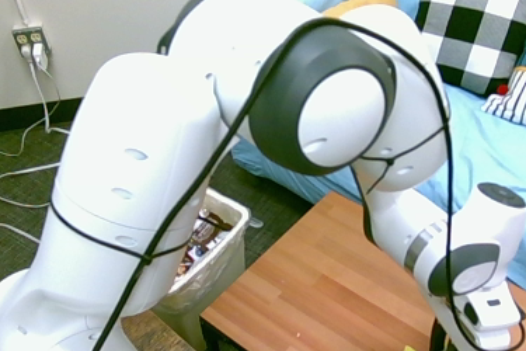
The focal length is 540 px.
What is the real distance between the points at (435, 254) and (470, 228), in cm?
5.8
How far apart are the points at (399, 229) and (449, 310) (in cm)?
20.0
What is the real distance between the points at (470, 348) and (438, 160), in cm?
37.9
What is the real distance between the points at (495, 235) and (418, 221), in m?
0.098
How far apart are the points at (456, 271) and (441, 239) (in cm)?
4.4
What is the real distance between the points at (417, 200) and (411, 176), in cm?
22.4
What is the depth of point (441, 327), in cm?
88.1
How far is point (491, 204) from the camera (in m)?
0.698
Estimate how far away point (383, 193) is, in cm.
70.4
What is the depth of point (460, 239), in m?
0.676
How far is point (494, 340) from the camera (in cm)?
75.0
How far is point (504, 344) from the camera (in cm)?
75.5
